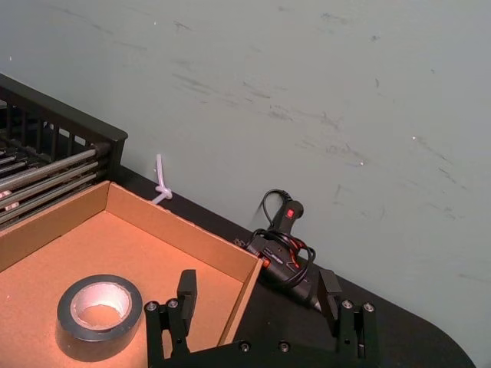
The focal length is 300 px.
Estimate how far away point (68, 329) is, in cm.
20.6
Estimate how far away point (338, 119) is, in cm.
36.1
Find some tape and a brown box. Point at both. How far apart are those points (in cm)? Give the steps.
Tape: pixel (100, 308), depth ≈ 25.4 cm
Brown box: pixel (104, 230), depth ≈ 33.3 cm
Gap across the image ≈ 6.5 cm
Depth gap = 33.3 - 25.4 = 7.9 cm
Total distance = √(gap across the image² + depth gap²) = √(6.5² + 7.9²) = 10.2 cm
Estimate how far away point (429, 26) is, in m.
0.305
